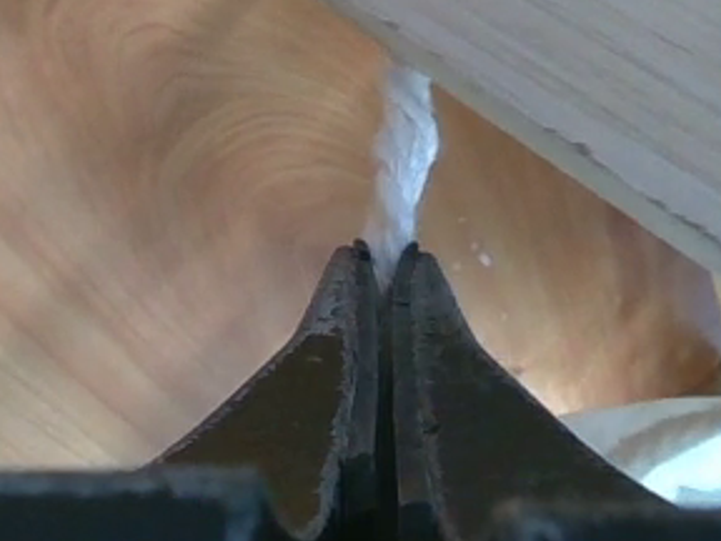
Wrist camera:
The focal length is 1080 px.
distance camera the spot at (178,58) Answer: 18.6 centimetres.
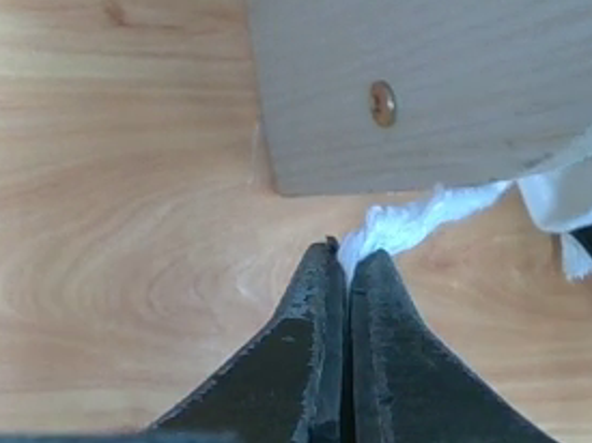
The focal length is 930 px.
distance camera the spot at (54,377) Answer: 30.7 centimetres.
